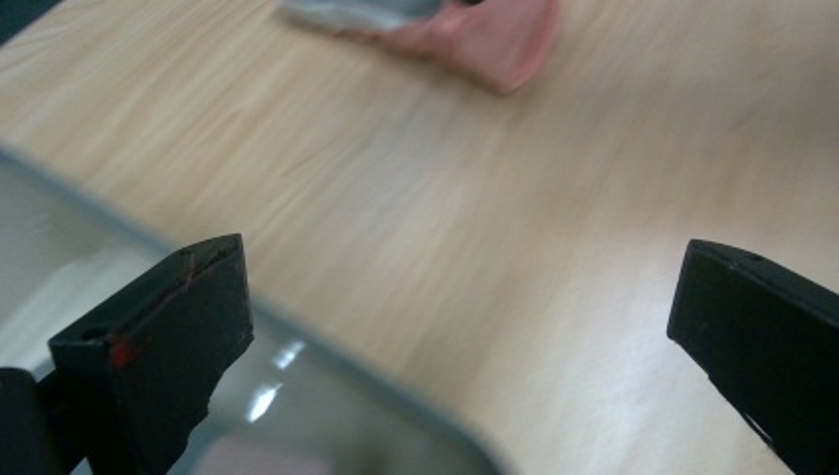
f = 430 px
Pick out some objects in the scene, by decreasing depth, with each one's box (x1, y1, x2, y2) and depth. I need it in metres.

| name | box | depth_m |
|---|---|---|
| pink cloth | [362, 0, 560, 93] | 0.252 |
| clear plastic container | [0, 150, 499, 475] | 0.206 |

